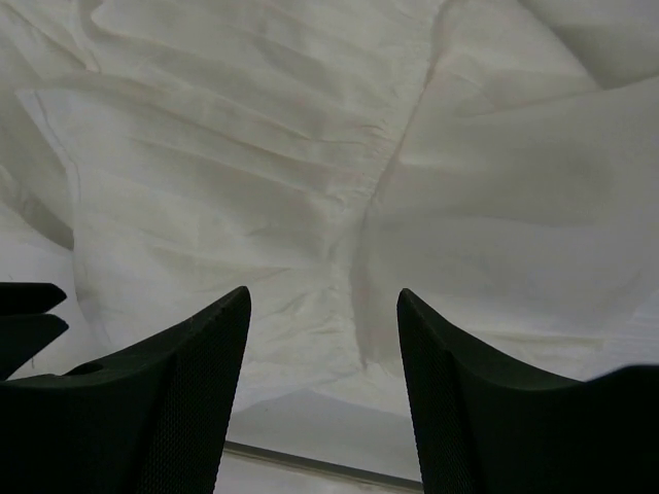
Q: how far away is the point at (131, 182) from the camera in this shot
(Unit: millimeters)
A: Roughly 268 mm from the viewpoint.
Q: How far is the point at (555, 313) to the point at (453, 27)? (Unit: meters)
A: Around 0.156 m.
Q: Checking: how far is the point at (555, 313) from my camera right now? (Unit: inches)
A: About 8.7 in from the camera.
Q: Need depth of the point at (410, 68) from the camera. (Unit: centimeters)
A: Approximately 18.8 cm.
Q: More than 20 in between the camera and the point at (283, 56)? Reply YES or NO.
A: NO
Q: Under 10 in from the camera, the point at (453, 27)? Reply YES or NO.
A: YES
